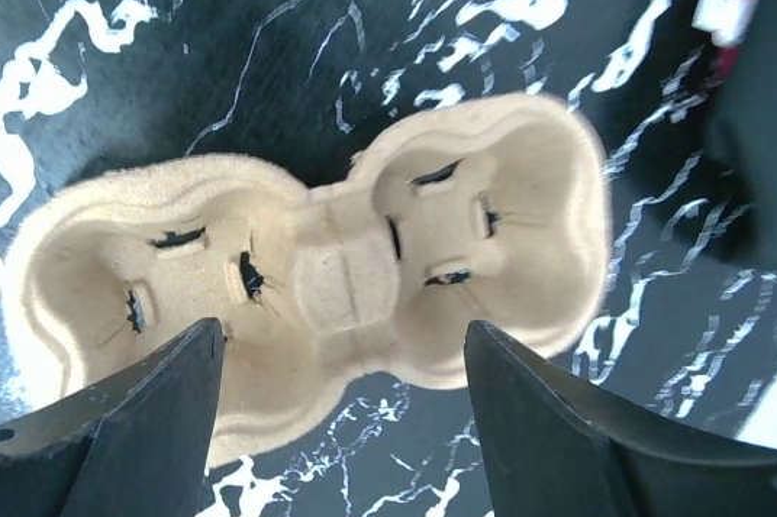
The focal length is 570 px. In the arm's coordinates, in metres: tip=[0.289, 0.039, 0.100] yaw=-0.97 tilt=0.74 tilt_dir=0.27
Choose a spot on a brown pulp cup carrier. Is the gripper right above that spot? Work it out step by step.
Brown pulp cup carrier: pixel (470, 215)
Going straight down, the gripper lands at: (305, 290)
Gap right in the image ≈ 0.082 m
Gap up in the image ≈ 0.019 m
Image right, in the arm's axes = (cos(yaw), sin(yaw)) = (cos(-0.97), sin(-0.97)) = (0.565, -0.825)
Image up, in the arm's axes = (-sin(yaw), cos(yaw)) = (0.825, 0.565)
Move = gap right · image right + gap up · image up = 0.082 · (0.565, -0.825) + 0.019 · (0.825, 0.565) = (0.062, -0.057) m
New position = tip + move = (0.289, 0.039) + (0.062, -0.057) = (0.351, -0.018) m
Distance to move = √(0.062² + (-0.057)²) = 0.084 m
Lined up (within 0.02 m)? 0.084 ≥ 0.02, so no
